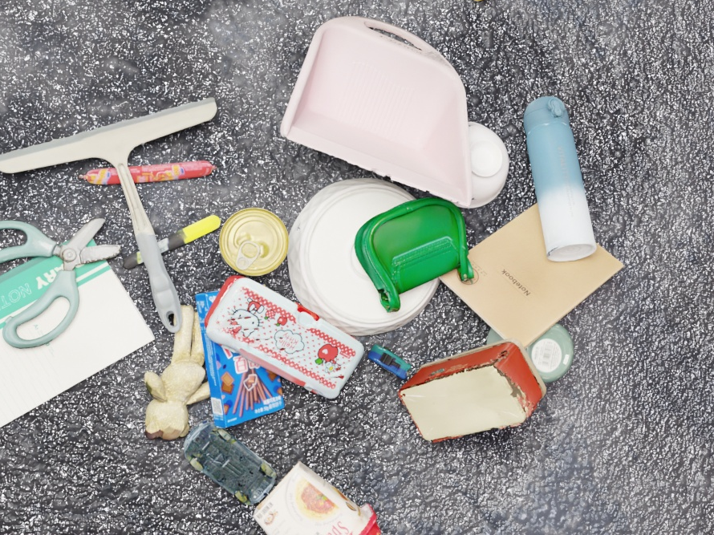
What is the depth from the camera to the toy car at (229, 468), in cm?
88.1
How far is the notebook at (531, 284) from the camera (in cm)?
95.5
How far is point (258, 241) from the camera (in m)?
0.823
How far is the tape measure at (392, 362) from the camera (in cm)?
93.2
